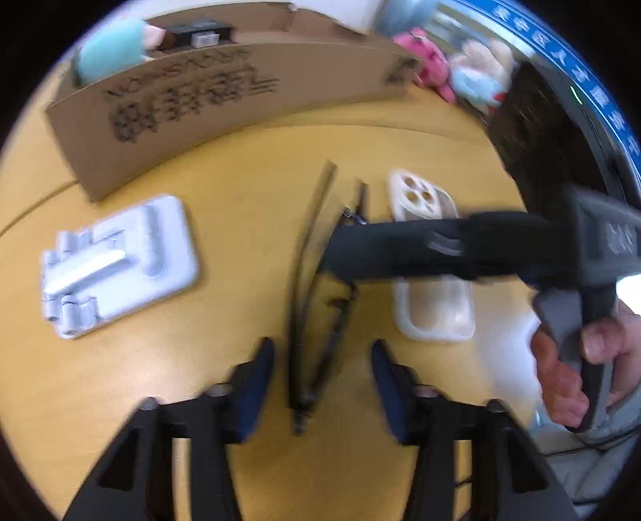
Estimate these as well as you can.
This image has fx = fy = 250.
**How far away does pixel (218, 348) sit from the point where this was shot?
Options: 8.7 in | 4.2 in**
4.2 in

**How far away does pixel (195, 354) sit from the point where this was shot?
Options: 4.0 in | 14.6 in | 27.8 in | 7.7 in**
4.0 in

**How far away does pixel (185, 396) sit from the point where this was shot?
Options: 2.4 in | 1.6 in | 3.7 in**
3.7 in

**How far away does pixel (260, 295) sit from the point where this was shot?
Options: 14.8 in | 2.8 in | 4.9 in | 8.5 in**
4.9 in

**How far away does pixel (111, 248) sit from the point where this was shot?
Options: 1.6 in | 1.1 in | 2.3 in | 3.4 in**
3.4 in

